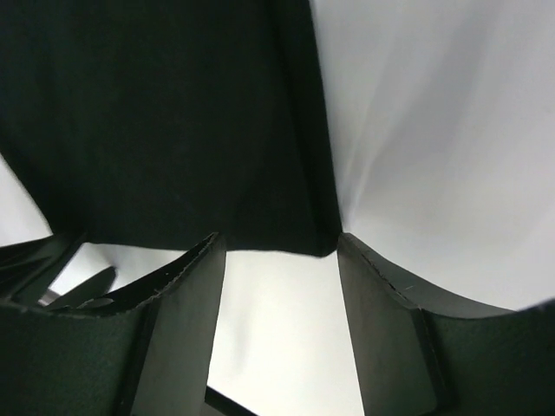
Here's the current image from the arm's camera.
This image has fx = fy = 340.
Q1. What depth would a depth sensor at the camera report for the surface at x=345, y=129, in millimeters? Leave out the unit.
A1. 150

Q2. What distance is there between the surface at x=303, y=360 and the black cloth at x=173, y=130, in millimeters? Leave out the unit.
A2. 177

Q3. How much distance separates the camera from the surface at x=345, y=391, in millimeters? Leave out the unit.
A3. 234

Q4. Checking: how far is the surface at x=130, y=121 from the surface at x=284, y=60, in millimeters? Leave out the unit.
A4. 108

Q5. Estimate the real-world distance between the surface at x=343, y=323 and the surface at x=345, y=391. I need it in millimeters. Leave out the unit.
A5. 64

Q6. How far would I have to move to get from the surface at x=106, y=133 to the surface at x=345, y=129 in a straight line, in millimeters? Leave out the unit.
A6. 157

